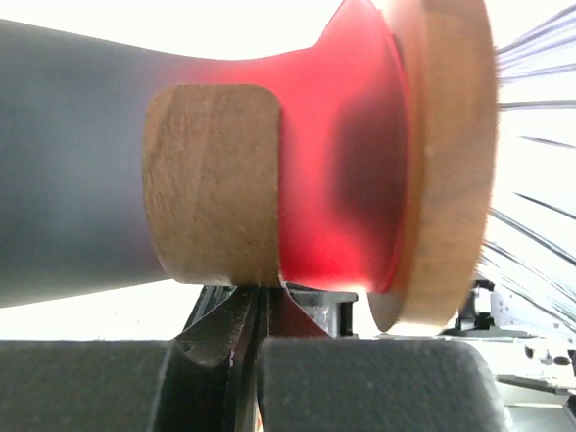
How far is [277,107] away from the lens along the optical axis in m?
0.089

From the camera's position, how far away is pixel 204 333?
8.2cm

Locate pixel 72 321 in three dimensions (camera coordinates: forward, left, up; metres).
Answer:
(0.178, 0.102, -0.050)

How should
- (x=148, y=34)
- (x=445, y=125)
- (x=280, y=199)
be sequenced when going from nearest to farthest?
(x=445, y=125), (x=280, y=199), (x=148, y=34)

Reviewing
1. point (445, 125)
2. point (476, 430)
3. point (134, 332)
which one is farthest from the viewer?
point (134, 332)

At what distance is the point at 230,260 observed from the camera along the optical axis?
99 mm

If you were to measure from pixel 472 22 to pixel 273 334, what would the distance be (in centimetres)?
7.2

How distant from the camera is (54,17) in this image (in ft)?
0.544

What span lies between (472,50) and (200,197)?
0.064 meters

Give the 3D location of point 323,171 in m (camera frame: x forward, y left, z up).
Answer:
(0.089, -0.008, 0.010)

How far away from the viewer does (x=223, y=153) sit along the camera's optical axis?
0.089 meters

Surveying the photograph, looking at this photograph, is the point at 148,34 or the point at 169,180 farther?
the point at 148,34

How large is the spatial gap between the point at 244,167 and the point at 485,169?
5.0cm

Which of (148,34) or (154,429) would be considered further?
(148,34)

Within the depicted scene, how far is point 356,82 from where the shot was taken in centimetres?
8.3

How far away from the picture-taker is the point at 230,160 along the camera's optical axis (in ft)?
0.293

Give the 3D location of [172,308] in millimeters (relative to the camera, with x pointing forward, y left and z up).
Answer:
(306, 93, -74)

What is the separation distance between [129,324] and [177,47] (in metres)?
0.221

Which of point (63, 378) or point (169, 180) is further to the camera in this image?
point (169, 180)

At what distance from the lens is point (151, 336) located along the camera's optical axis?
0.266 meters

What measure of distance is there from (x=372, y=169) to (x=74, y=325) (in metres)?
0.165

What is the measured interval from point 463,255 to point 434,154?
0.024 metres

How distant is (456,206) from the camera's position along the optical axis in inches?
3.00
